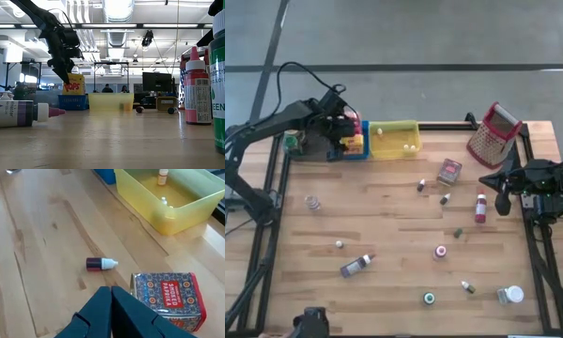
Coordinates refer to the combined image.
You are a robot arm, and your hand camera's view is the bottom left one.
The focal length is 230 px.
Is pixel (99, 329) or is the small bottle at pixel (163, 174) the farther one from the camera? small bottle at pixel (163, 174)
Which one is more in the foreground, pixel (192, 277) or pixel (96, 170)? pixel (192, 277)
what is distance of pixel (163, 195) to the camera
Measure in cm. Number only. 49
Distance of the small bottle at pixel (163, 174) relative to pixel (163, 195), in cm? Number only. 4
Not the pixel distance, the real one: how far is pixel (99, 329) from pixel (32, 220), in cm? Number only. 41
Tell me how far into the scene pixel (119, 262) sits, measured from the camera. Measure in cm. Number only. 37
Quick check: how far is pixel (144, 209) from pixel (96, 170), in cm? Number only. 19
